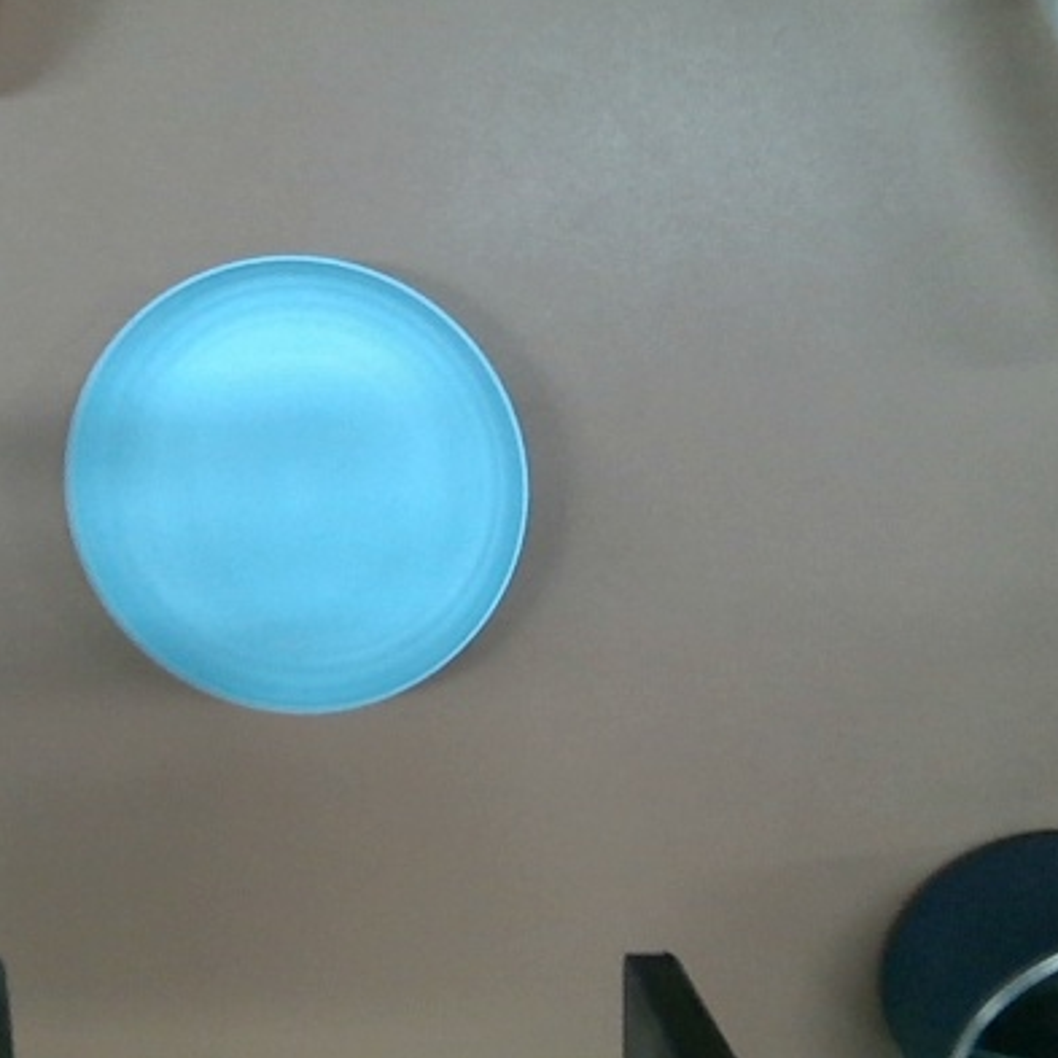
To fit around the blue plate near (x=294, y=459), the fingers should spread 20.5 cm.
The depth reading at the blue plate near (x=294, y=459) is 46.4 cm.
